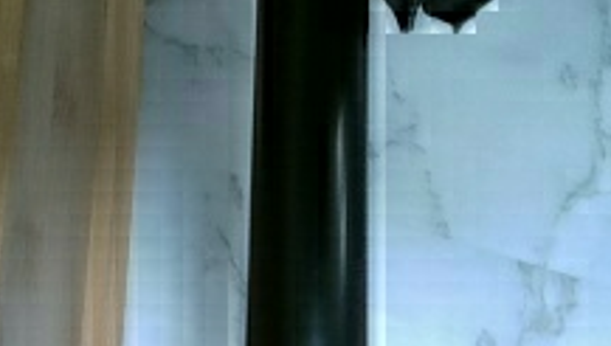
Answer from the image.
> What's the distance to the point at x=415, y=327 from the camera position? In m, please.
0.207
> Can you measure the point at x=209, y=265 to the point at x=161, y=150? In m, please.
0.031
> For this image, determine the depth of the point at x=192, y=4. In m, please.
0.221
